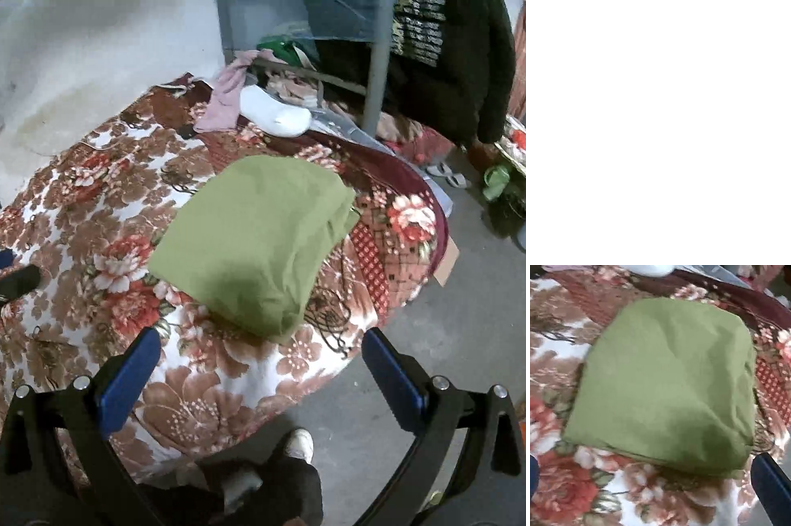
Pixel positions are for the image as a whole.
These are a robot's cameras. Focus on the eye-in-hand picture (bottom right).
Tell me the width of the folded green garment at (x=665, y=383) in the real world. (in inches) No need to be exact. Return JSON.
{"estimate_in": 13}

